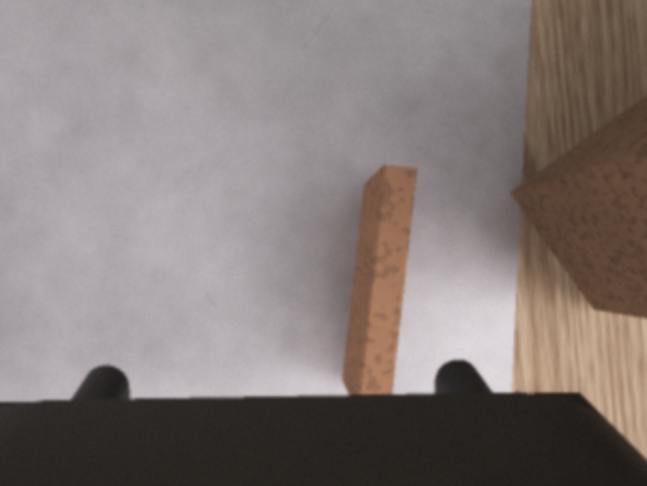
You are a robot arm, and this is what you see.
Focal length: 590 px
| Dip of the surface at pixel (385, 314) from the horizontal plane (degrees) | 0 |
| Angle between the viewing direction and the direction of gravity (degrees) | 4 |
